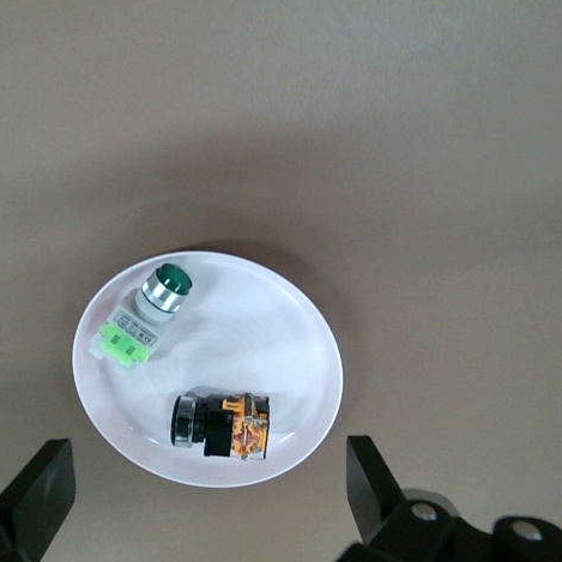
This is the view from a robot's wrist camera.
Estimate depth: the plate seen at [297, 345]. 0.315 metres.
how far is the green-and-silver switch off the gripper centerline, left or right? 0.046 metres left.
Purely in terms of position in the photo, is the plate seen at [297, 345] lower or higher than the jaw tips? Higher.
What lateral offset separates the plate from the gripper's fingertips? 0.052 metres right.
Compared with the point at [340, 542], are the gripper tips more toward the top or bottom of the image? Top.
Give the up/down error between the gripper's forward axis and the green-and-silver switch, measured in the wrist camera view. 0.024 metres up.
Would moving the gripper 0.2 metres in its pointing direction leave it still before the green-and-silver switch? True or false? False.
